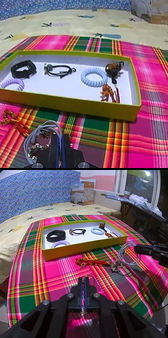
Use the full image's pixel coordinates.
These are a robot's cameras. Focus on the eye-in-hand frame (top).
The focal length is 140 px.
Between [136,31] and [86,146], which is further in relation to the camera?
[136,31]

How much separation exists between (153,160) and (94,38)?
0.41 meters

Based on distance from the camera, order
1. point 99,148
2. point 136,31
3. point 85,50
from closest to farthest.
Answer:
point 99,148
point 85,50
point 136,31

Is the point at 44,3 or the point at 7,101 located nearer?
the point at 7,101

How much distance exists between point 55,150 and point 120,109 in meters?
0.12

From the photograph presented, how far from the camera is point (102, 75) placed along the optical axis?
0.29 meters

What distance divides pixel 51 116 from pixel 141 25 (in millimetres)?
1182

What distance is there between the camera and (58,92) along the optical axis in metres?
0.25

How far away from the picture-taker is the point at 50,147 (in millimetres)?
93

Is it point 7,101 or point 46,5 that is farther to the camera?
point 46,5

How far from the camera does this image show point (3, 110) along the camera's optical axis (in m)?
0.21

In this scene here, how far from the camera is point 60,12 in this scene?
4.176 feet

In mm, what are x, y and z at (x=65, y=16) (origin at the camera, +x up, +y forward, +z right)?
(619, 1185, -141)

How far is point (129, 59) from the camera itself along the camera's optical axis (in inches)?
11.81

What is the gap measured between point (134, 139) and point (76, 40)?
37.7cm

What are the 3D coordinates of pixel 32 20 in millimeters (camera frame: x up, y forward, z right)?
(565, 1089, -420)

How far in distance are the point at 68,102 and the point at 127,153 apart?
109 millimetres

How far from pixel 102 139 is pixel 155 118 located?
103 mm

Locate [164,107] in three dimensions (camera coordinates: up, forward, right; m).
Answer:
(-0.037, 0.229, 0.150)

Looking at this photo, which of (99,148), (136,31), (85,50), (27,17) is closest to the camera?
(99,148)

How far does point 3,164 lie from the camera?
137 millimetres

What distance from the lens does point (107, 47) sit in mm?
420

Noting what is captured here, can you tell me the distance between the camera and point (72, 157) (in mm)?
83
